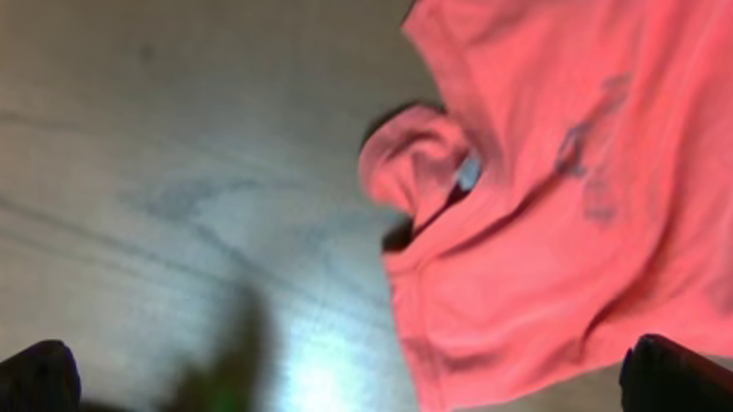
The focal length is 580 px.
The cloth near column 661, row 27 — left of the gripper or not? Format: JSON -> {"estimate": false}
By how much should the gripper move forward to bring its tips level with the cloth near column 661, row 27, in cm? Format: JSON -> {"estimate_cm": 30}
